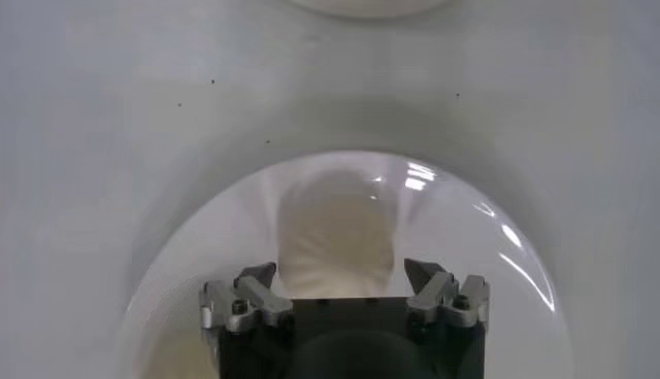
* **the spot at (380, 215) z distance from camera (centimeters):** 25.1
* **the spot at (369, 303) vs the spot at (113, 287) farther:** spot at (113, 287)
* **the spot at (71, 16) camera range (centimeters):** 25.2
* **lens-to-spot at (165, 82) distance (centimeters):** 25.5
